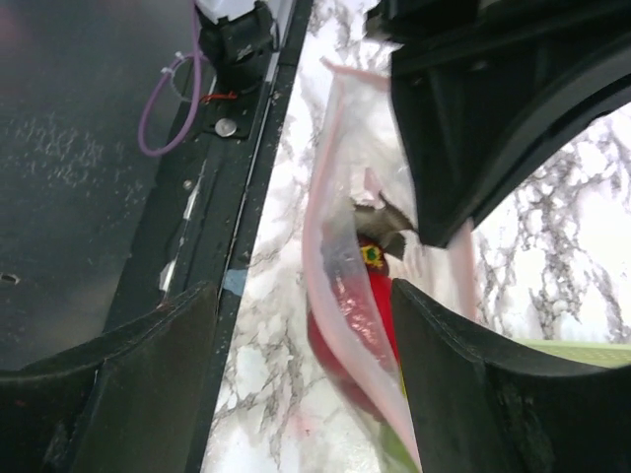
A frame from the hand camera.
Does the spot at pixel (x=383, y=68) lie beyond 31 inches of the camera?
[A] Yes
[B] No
B
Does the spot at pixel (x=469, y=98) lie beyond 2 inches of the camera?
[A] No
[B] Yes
B
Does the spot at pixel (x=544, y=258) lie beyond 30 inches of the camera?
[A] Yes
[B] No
B
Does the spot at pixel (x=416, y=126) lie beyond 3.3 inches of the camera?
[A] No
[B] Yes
B
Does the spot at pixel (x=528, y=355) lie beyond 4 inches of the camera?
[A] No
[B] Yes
A
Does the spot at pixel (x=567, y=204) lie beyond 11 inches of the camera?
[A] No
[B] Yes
B
